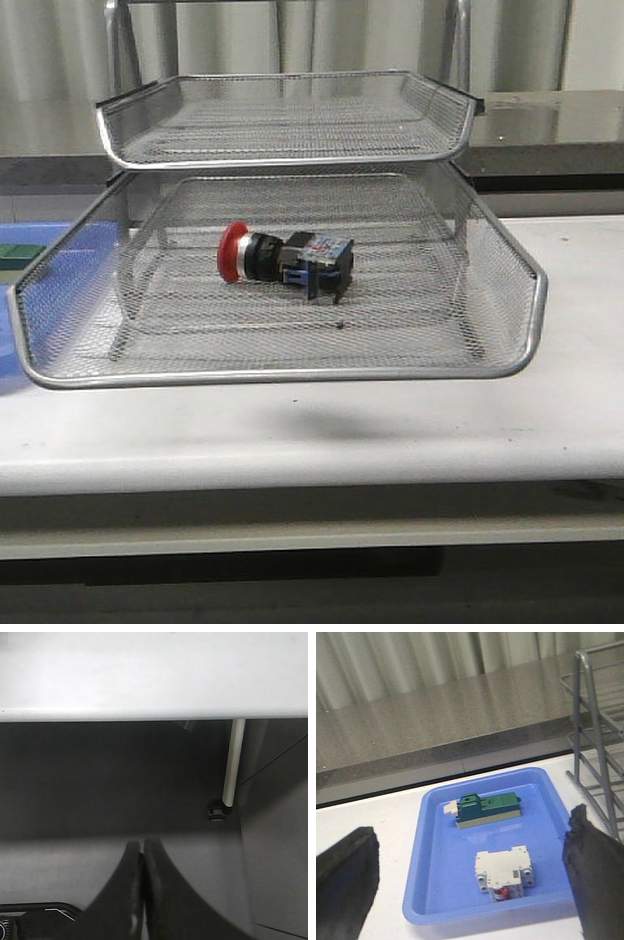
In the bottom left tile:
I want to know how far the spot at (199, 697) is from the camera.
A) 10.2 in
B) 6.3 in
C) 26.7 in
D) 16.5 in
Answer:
D)
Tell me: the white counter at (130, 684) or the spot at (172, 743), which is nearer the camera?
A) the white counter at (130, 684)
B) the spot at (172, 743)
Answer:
A)
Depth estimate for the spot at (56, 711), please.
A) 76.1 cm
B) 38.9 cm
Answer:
B)
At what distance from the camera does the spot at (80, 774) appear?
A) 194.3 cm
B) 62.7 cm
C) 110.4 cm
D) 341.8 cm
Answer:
C)
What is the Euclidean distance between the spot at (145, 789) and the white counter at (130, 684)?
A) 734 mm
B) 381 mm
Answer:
A)
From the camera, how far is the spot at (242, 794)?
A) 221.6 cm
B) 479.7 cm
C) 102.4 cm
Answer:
C)
